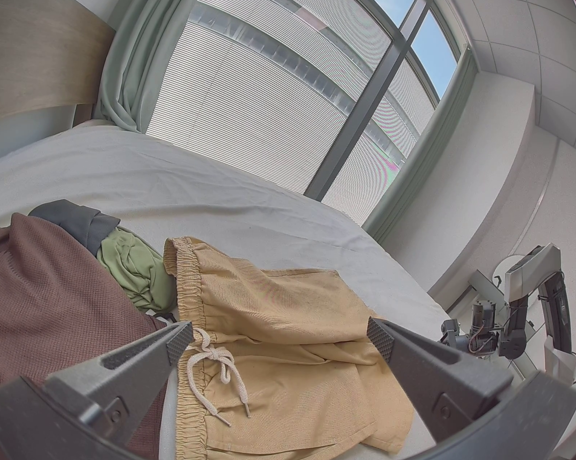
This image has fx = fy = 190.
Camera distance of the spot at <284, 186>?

150.0 cm.

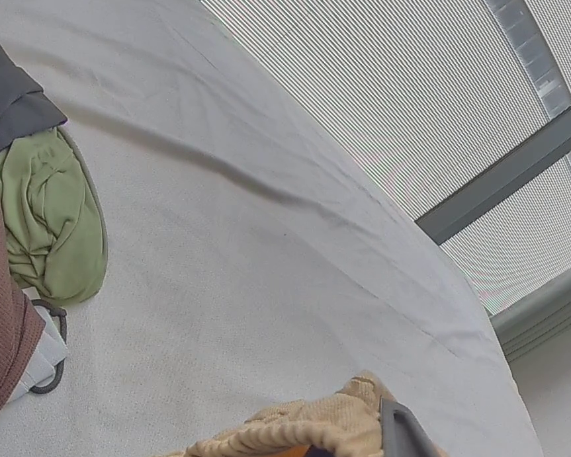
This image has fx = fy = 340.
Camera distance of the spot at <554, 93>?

109.3 cm.

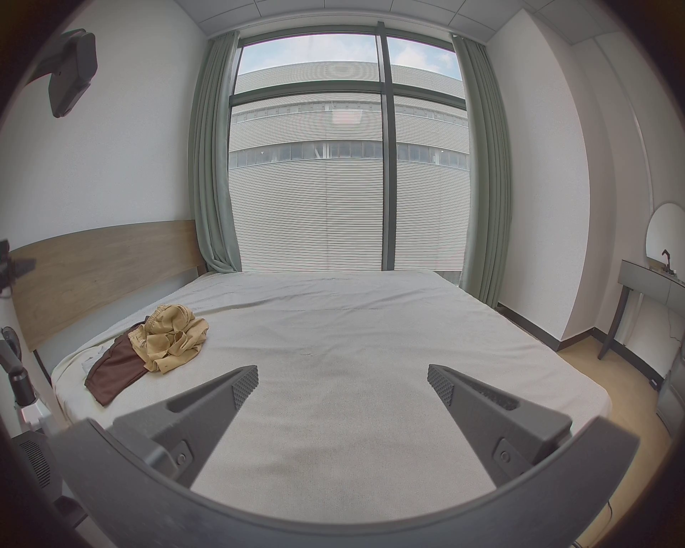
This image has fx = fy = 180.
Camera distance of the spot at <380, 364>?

48.1 cm.

